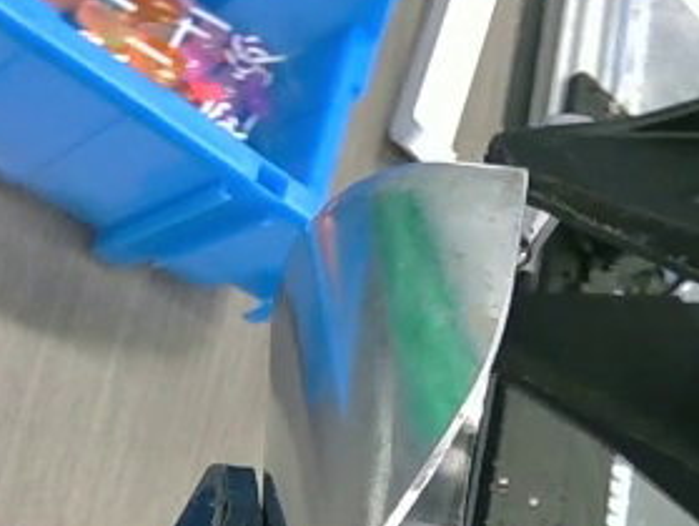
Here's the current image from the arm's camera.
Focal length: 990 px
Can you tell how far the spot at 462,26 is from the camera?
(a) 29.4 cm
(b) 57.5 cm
b
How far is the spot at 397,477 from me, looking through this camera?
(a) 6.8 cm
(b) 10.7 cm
b
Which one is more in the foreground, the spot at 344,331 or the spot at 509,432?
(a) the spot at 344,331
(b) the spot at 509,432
a
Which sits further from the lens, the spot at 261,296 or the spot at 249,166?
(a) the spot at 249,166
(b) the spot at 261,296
b
